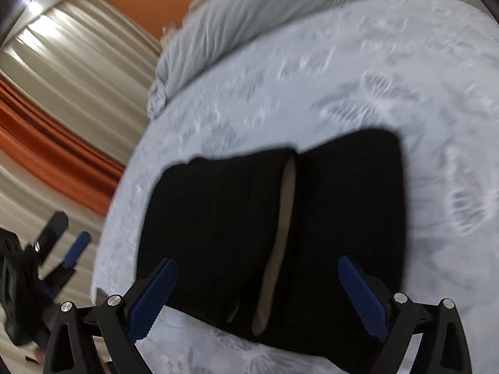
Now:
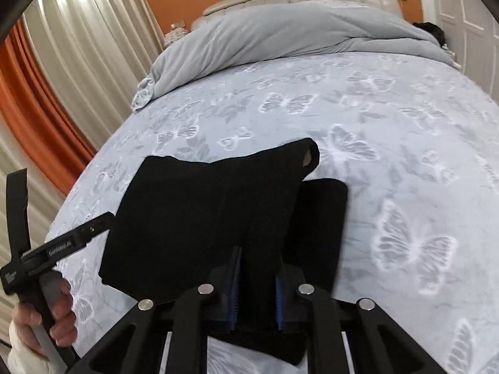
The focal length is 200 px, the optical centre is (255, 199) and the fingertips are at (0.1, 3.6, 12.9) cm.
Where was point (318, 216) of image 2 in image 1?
[381, 181]
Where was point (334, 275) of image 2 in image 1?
[405, 250]
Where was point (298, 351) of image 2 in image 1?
[366, 360]
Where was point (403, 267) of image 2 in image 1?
[481, 227]
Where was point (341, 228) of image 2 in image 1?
[402, 192]
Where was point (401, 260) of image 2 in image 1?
[478, 219]
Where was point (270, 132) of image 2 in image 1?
[297, 97]
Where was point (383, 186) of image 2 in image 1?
[440, 130]
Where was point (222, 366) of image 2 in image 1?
out of view
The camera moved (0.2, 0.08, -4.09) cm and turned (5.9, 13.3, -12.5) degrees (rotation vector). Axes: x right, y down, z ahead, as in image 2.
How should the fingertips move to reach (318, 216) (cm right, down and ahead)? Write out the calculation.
In image 1: (381, 181)
Lens distortion: too large to triangulate
Depth by eye ≈ 19.3 cm
Right of the camera ≈ 6.3 cm
Down from the camera ≈ 1.7 cm
From the fingertips = (right, down, depth) − fingertips = (6.3, 1.7, 19.3) − (0.1, 3.6, 12.9) = (6.2, -1.9, 6.4) cm
Is that point where the fingertips would close? no
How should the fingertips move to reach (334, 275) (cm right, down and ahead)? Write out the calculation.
In image 1: (405, 250)
Lens distortion: too large to triangulate
Depth by eye ≈ 16.6 cm
Right of the camera ≈ 7.4 cm
Down from the camera ≈ 7.1 cm
From the fingertips = (right, down, depth) − fingertips = (7.4, 7.1, 16.6) − (0.1, 3.6, 12.9) = (7.3, 3.5, 3.7) cm
Is that point where the fingertips would close? no
